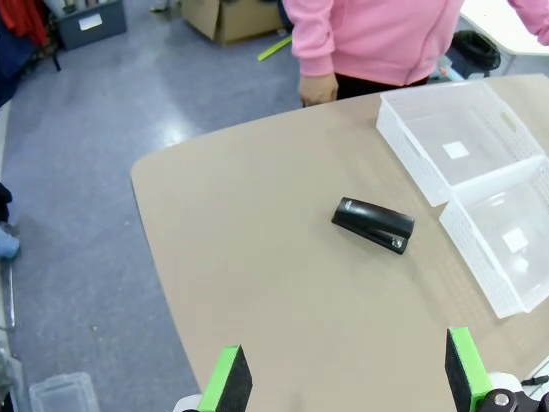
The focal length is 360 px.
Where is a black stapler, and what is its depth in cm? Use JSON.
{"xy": [386, 227], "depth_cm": 50.4}
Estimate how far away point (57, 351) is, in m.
1.200
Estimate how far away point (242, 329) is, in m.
0.461
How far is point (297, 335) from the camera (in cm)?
46.7
